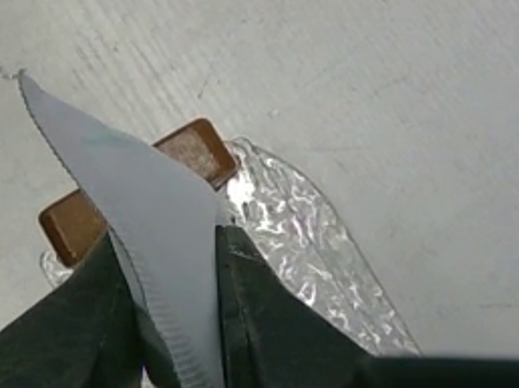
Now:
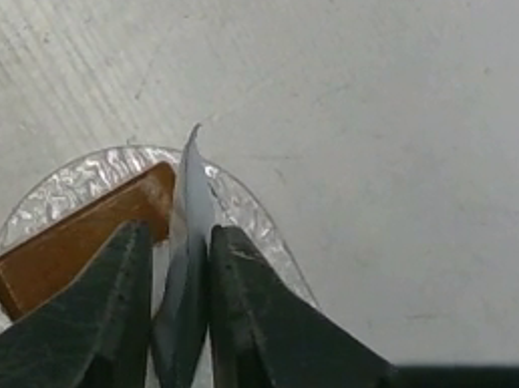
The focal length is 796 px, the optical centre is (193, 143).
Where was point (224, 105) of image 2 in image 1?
[283, 101]
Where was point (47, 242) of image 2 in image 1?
hidden
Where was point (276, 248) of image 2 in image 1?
[340, 236]
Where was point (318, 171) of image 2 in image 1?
[379, 161]
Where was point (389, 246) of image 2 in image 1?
[457, 234]
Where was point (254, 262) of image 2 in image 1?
on the gripper
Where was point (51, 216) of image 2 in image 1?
hidden
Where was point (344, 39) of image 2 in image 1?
[399, 34]
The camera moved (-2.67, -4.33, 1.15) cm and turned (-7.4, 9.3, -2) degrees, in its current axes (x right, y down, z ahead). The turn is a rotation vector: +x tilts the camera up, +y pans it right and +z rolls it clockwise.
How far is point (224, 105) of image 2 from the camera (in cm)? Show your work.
Match in image 1: (283, 101)
Lens distortion: small
With the camera's turn undone = (283, 101) rotated by (7.4, -9.3, 2) degrees = (157, -2)
Disparity in y = -2 - 105 = -107 px
Pixels from centre = -2 - 143 = -145 px
Depth = (focal length · move down - pixels from centre · move ahead) / disparity = (796 · (-4.33) - (-145) · 1.15) / (-107) = (-3446.68 - (-166.75)) / (-107) = -3279.93 / (-107) = 30.7 cm
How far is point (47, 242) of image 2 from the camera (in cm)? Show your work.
Match in image 1: hidden, so can't triangulate
Estimated depth ≈ 21.2 cm
